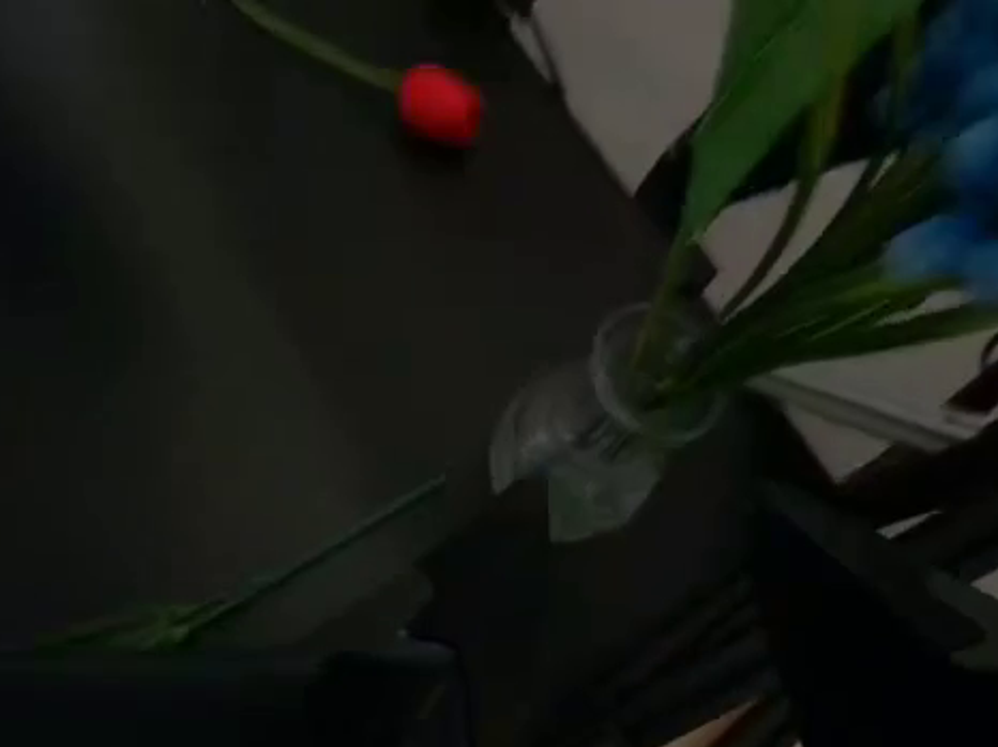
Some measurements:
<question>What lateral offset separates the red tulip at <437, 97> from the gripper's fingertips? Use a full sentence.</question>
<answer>Laterally, the red tulip at <437, 97> lies away from the gripper tips by 93 millimeters to the left.</answer>
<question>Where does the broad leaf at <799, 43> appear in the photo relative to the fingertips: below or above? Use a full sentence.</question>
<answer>In the photo, the broad leaf at <799, 43> is above the fingertips.</answer>
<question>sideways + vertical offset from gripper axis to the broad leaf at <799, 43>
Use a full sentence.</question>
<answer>The in-plane displacement from the gripper axis to the broad leaf at <799, 43> amounts to 36 millimeters to the right and 75 millimeters up.</answer>
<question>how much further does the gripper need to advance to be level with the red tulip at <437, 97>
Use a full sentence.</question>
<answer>The remaining forward travel before the fingers are even with the red tulip at <437, 97> is 316 millimeters.</answer>
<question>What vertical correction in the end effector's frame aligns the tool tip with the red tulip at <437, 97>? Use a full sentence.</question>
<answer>The up/down offset of the red tulip at <437, 97> from the tool axis, in the end effector's frame, is 78 millimeters up.</answer>
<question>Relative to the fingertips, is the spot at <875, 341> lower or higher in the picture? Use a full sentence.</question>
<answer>In the picture, the spot at <875, 341> appears higher than the fingertips.</answer>
